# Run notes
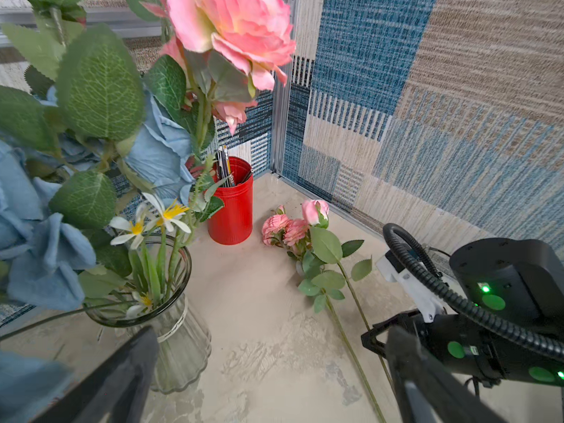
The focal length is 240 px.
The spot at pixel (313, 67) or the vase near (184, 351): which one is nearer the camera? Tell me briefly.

The vase near (184, 351) is closer.

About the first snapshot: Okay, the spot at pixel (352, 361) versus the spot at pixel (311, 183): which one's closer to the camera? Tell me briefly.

Going with the spot at pixel (352, 361).

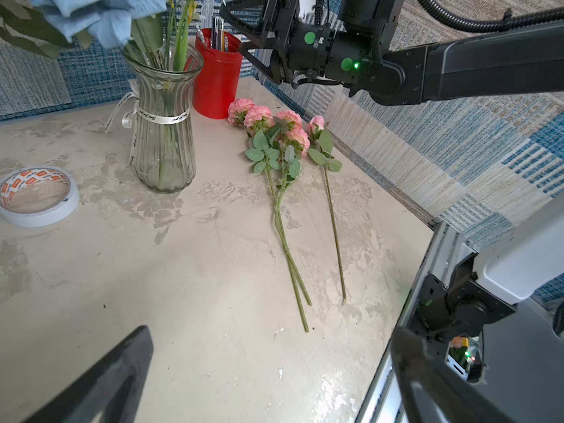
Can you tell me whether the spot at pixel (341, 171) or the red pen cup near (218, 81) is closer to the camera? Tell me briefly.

Closer: the red pen cup near (218, 81)

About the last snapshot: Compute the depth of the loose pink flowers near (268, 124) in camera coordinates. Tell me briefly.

Estimated at 57.0 cm.

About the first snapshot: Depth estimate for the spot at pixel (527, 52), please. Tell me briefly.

It's roughly 34.4 cm from the lens.

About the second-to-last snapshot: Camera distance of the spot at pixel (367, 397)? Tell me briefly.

Roughly 36.0 cm from the viewpoint.

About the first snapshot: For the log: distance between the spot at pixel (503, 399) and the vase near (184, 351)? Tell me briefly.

About 47.6 cm, straight-line.

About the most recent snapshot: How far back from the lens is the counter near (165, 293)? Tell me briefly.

Maybe 33.1 cm.

